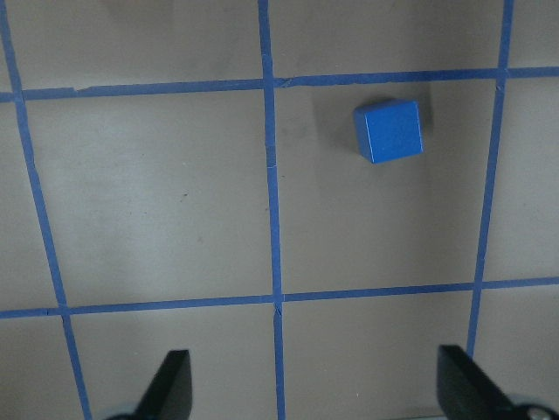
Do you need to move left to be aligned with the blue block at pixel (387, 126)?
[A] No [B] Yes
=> A
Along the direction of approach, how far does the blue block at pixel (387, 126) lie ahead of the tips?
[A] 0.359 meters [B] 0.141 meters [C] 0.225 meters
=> C
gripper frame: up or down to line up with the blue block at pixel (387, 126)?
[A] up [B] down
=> A
